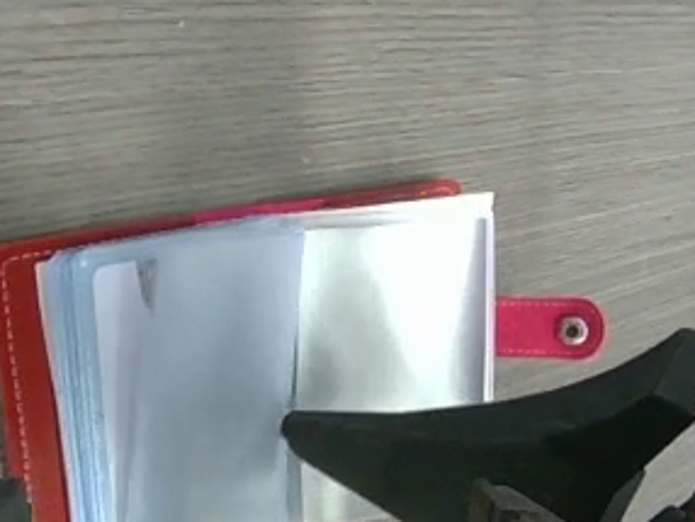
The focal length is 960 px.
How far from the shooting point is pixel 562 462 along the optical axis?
0.210 m

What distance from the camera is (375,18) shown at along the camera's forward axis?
286 mm

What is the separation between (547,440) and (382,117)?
0.122 meters

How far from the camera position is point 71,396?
217 millimetres

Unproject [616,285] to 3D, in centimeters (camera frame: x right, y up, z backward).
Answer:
(10.8, -1.1, -39.7)

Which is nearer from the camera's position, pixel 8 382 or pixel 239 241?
pixel 8 382

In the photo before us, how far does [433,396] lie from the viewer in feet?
0.952

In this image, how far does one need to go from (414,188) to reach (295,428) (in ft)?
0.287

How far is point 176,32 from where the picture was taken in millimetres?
240

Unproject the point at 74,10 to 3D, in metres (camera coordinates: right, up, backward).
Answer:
(-0.062, 0.056, -0.221)

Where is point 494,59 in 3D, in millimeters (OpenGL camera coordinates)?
(47, 64, -325)

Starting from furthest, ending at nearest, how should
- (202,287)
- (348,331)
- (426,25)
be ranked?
(426,25) > (348,331) > (202,287)

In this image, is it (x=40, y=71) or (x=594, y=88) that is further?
(x=594, y=88)

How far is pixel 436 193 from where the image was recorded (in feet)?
1.005

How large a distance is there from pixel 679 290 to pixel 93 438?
295 millimetres

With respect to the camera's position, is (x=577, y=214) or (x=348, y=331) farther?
(x=577, y=214)

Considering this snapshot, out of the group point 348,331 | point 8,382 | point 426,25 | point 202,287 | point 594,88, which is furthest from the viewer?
point 594,88

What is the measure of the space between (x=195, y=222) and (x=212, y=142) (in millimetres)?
21

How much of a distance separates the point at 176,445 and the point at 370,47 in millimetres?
128

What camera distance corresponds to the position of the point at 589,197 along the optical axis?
0.374m

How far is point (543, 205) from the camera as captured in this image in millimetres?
355

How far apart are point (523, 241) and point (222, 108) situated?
0.140 meters

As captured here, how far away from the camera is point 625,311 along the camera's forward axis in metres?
0.404
